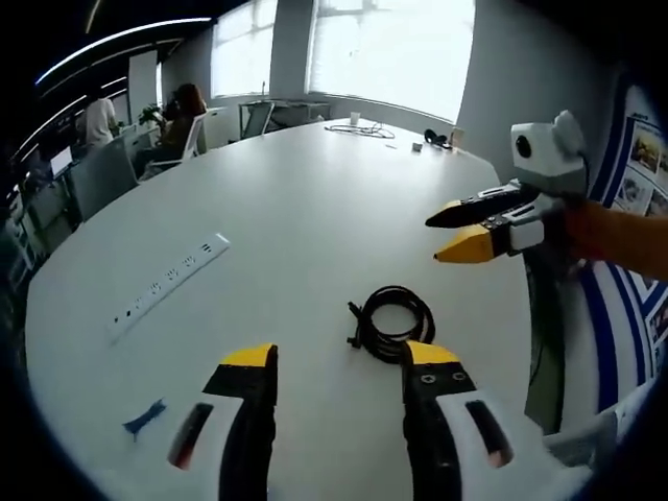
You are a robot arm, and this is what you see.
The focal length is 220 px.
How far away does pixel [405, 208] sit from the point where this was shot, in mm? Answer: Pixel [405, 208] sits about 524 mm away.
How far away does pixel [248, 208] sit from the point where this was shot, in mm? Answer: Pixel [248, 208] sits about 456 mm away.
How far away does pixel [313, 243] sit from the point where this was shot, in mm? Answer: Pixel [313, 243] sits about 390 mm away.
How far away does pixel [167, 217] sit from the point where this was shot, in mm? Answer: Pixel [167, 217] sits about 408 mm away.
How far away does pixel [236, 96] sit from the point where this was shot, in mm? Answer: Pixel [236, 96] sits about 2636 mm away.
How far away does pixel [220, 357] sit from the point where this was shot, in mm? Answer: Pixel [220, 357] sits about 218 mm away.
